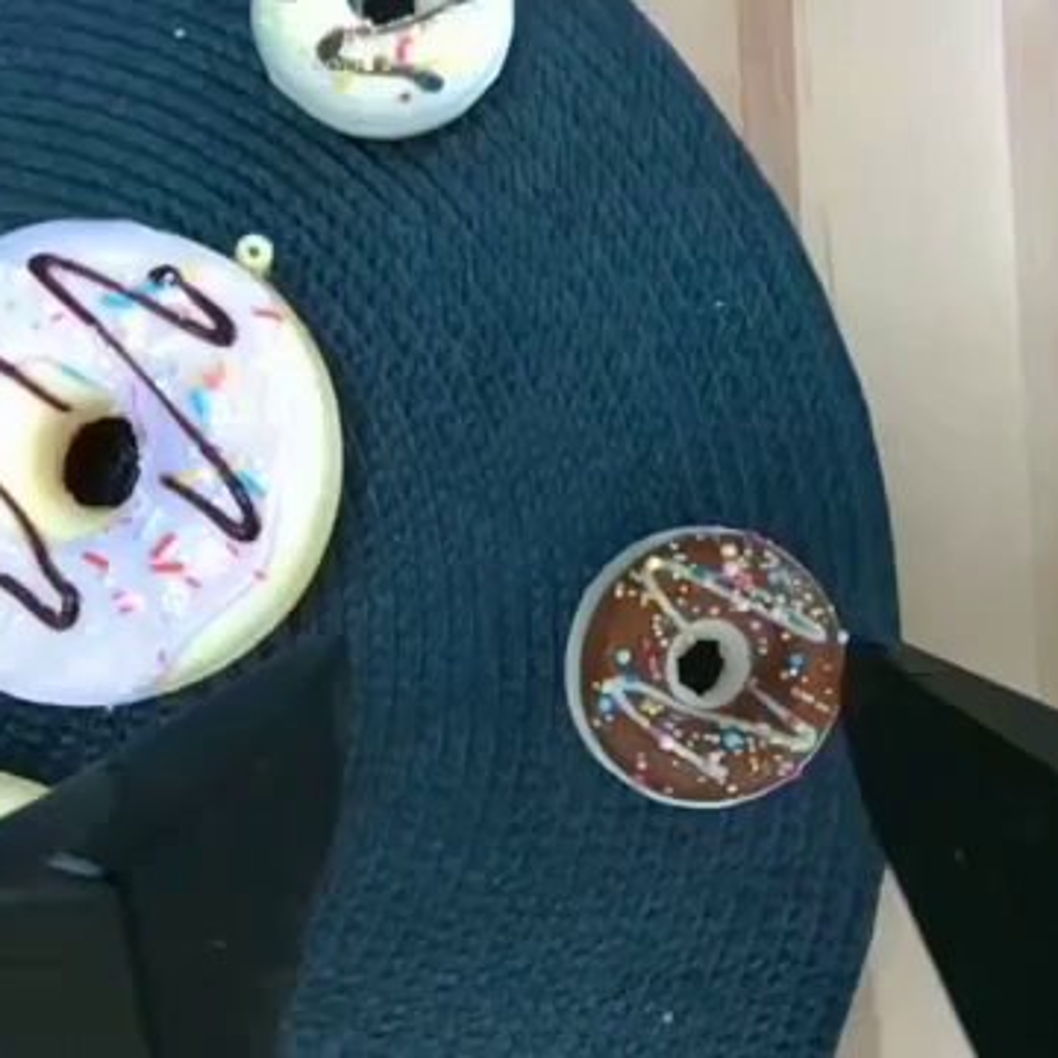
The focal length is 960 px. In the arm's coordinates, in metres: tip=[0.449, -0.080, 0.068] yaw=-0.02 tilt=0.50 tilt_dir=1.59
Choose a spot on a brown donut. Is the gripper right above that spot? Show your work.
Brown donut: at (703, 659)
Where the gripper would land: (593, 678)
Error right in the picture: about 0.019 m
Error up in the picture: about 0.003 m
Picture right, in the arm's axes = (cos(yaw), sin(yaw)) = (cos(-0.02), sin(-0.02)) = (1.000, -0.020)
Picture up, in the arm's axes = (-sin(yaw), cos(yaw)) = (0.020, 1.000)
Move = error right * picture right + error up * picture up = 0.019 * (1.000, -0.020) + 0.003 * (0.020, 1.000) = (0.019, 0.003) m
Target = tip + move = (0.449, -0.080) + (0.019, 0.003) = (0.468, -0.077) m
Length of the move = sqrt(0.019^2 + 0.003^2) = 0.019 m
Lined up (within 0.02 m)? 0.019 < 0.02, so yes
